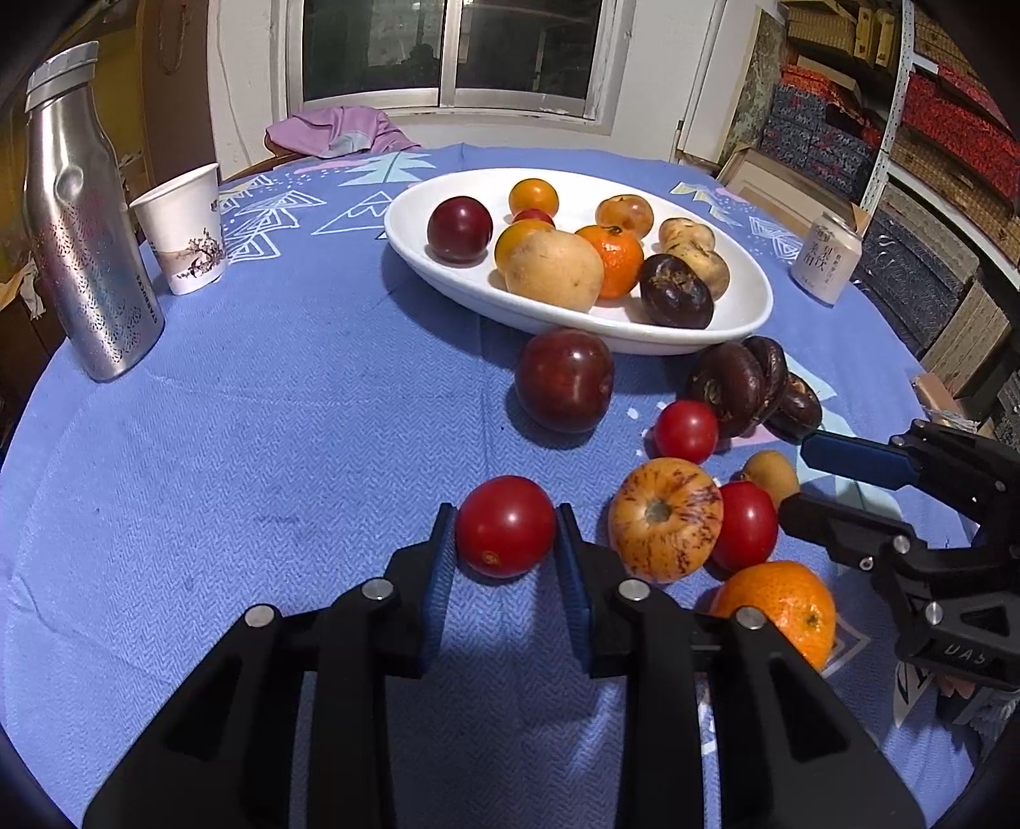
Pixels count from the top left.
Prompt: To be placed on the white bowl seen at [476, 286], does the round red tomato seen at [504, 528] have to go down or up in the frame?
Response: up

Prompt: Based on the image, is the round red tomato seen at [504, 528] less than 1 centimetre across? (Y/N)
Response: N

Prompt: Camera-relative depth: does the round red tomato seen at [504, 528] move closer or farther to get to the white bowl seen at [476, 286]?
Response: farther

